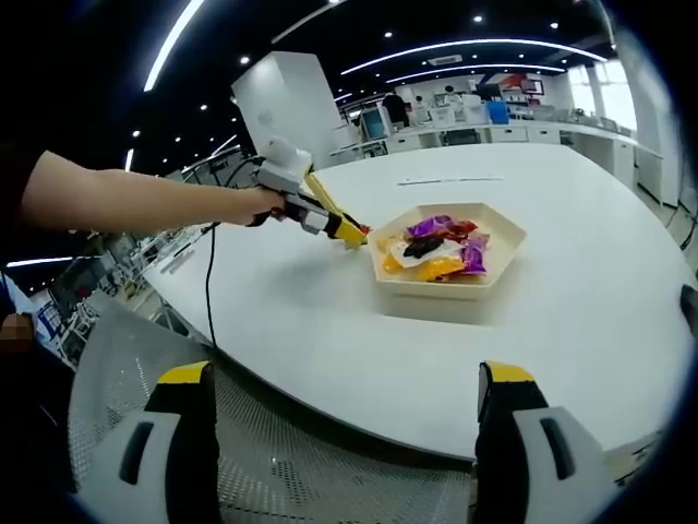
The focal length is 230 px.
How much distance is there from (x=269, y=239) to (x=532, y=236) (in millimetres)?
567

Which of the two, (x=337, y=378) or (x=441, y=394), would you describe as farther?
(x=337, y=378)

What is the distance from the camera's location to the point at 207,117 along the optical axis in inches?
132.91

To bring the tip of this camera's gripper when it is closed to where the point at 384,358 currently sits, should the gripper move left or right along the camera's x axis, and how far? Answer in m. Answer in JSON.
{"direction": "right", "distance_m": 0.024}

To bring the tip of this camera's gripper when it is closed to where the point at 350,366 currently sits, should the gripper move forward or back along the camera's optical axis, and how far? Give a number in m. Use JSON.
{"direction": "forward", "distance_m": 0.072}

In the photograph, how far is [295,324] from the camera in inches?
10.78

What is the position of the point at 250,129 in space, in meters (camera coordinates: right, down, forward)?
(-1.476, -2.092, 2.876)

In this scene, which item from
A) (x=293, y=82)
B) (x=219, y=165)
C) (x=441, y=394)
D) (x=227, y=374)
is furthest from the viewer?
(x=219, y=165)

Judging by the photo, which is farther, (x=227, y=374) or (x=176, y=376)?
(x=227, y=374)

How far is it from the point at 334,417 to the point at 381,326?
10.3 cm

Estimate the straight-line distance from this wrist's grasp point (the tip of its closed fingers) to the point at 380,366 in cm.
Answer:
7.4

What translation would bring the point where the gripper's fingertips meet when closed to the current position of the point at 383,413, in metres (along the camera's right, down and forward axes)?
(0.018, 0.061, 0.023)

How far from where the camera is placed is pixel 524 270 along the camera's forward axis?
0.210 m

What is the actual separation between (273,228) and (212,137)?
548.1 centimetres

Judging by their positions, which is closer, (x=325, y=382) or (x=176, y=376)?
(x=176, y=376)

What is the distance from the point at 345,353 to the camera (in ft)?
0.703

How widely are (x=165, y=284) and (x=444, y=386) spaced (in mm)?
894

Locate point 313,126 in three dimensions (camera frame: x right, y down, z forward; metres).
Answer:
(-0.446, -1.913, 2.732)

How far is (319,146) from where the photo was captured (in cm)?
284.0

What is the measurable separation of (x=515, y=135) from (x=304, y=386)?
2.511 meters

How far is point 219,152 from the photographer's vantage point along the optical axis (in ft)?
15.060

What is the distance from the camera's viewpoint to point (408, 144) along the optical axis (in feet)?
6.972

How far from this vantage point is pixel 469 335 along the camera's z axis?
0.180 m

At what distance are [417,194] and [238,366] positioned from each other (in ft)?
1.606

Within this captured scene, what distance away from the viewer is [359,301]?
10.65 inches

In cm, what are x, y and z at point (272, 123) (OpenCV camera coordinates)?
(-104.3, -199.2, 268.4)

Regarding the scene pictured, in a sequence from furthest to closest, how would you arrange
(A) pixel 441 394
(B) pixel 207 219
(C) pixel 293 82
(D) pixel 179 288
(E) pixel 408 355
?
1. (C) pixel 293 82
2. (D) pixel 179 288
3. (B) pixel 207 219
4. (E) pixel 408 355
5. (A) pixel 441 394
